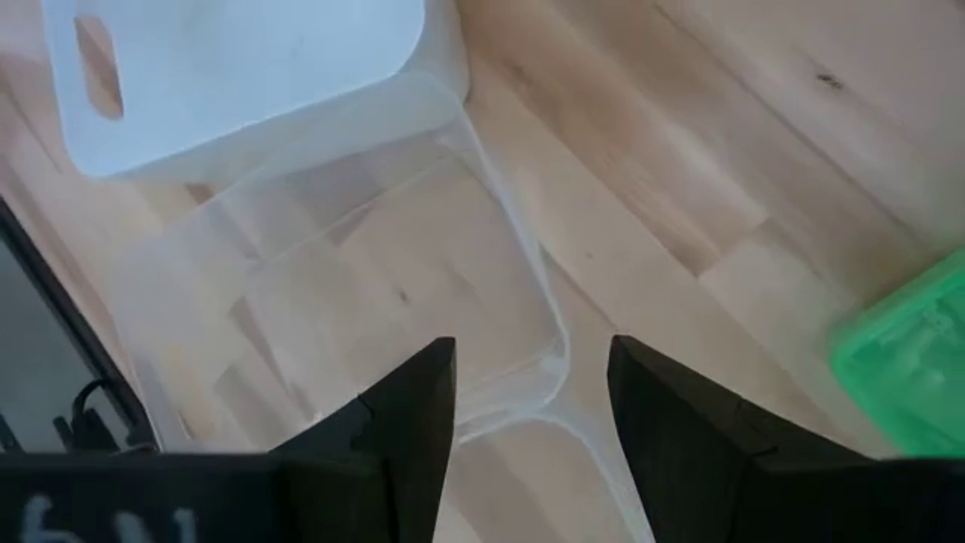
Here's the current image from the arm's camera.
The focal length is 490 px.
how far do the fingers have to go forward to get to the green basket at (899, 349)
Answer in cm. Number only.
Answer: 9.3
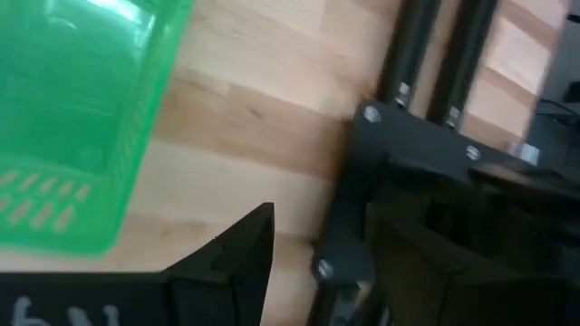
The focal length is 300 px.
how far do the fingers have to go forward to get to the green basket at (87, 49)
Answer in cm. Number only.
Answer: 5.9
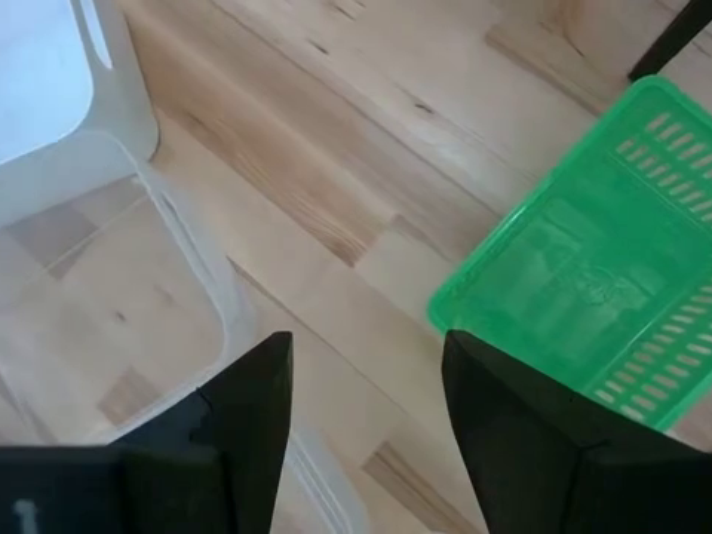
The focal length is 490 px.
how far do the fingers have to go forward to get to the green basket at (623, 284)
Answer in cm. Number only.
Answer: 15.3
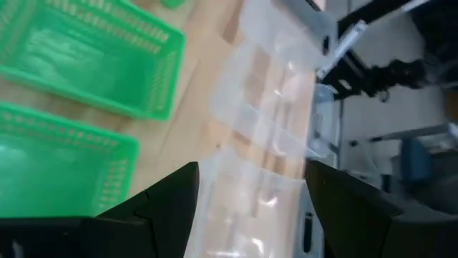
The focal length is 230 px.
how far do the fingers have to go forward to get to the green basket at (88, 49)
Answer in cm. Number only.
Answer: 17.7
